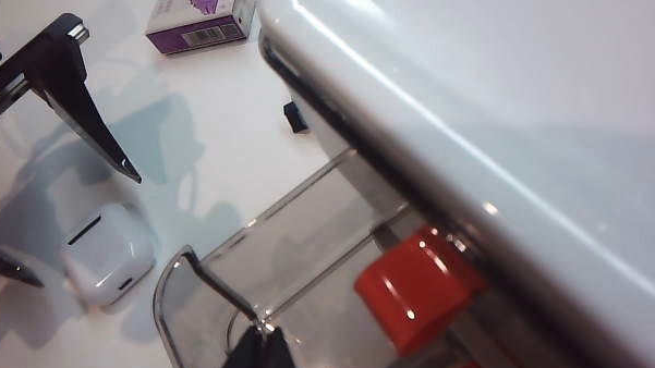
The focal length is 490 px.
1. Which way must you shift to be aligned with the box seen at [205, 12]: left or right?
Left.
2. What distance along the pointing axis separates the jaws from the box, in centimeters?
29.5 cm.
